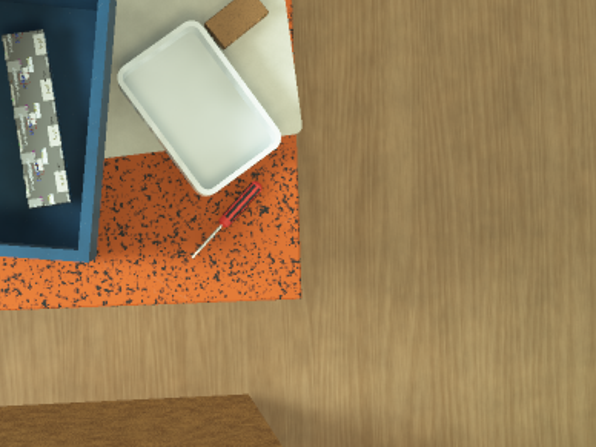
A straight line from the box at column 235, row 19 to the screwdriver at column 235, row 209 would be 0.22 m long.
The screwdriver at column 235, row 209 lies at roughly 1.27 m from the camera.
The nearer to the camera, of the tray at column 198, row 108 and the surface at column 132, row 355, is the tray at column 198, row 108.
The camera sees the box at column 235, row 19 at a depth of 1.26 m.
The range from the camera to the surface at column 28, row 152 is 1.21 m.
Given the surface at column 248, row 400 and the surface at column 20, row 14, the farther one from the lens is the surface at column 248, row 400.
